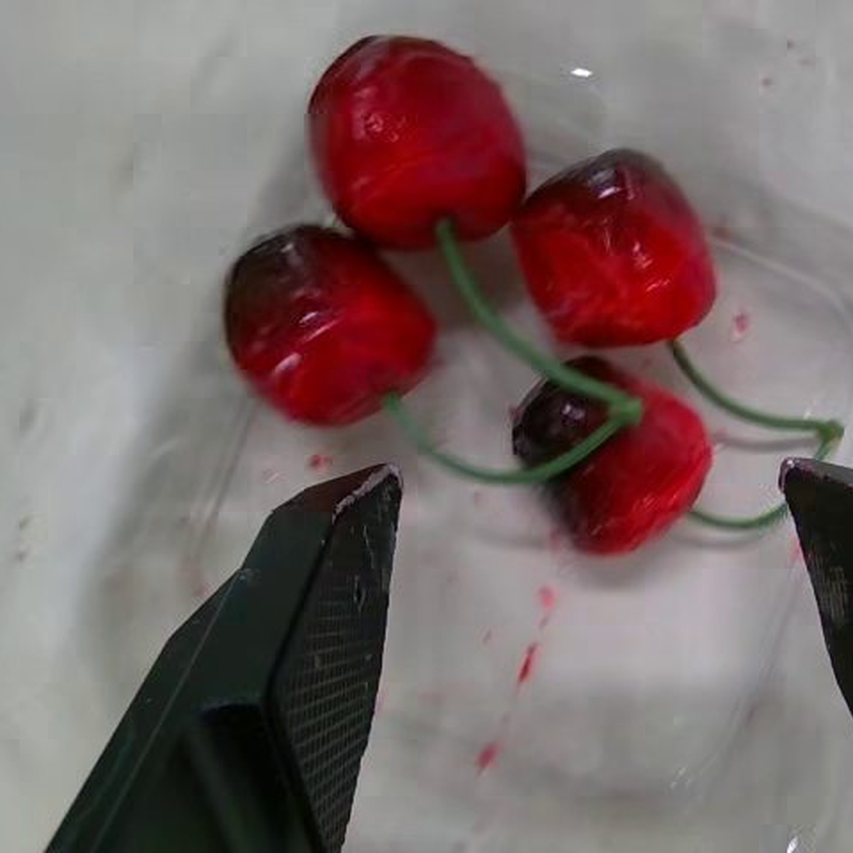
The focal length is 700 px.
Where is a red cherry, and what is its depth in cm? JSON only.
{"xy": [414, 132], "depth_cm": 9.5}
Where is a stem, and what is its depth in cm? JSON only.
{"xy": [525, 475], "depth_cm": 11.3}
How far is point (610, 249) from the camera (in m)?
0.10
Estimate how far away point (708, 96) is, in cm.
12.1
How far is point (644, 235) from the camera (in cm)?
9.9
